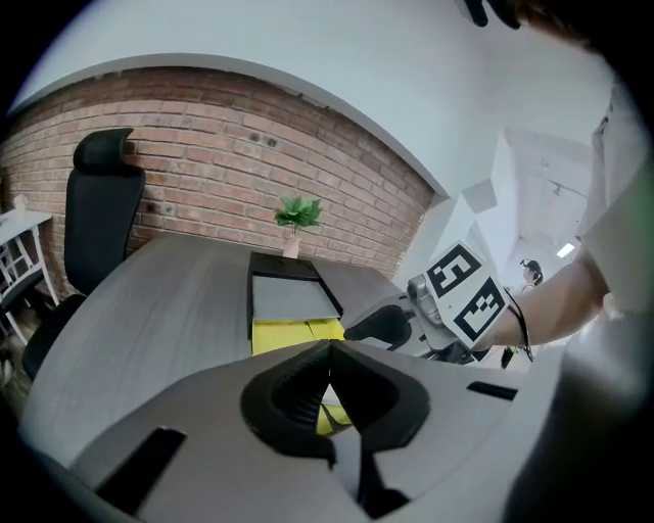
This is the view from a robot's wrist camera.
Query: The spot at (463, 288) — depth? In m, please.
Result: 0.107m
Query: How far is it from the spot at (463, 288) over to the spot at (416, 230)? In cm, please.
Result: 113.7cm
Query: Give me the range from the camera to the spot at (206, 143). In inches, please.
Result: 16.6in
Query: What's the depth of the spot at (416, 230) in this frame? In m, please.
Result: 1.058m
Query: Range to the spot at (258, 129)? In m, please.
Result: 0.471m
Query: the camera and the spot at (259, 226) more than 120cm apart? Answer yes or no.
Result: no
